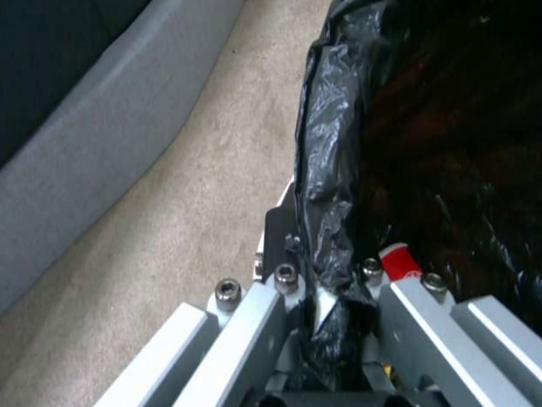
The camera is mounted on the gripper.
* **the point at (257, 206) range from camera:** 51.3 centimeters.
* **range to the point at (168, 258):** 48.9 centimeters.
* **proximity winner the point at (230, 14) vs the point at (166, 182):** The point at (166, 182).
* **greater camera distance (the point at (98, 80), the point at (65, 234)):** The point at (65, 234).
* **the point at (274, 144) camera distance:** 57.3 centimeters.
